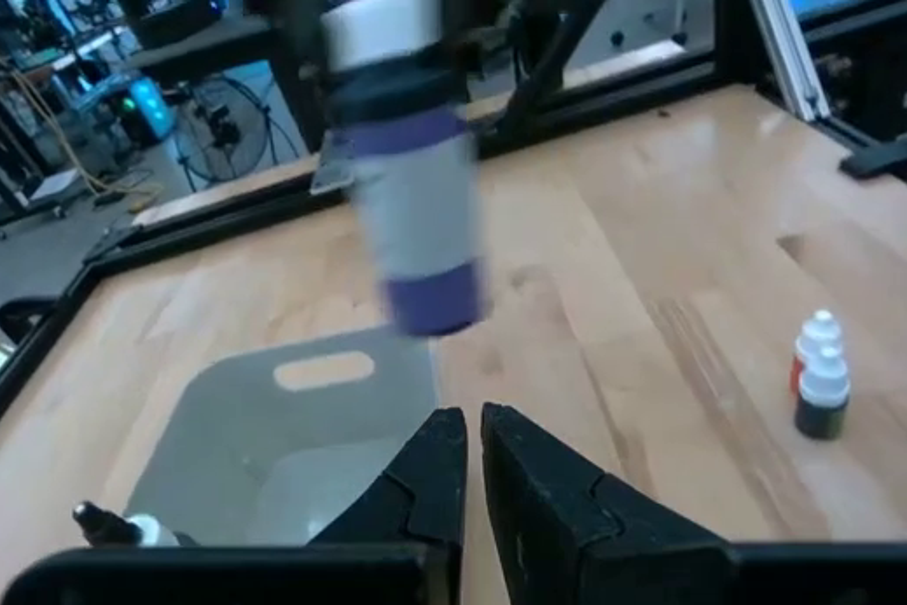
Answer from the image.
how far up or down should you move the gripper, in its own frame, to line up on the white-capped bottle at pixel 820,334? down 3.4 cm
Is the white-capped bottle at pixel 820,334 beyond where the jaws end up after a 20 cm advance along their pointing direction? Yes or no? no
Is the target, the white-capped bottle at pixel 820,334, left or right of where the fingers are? right
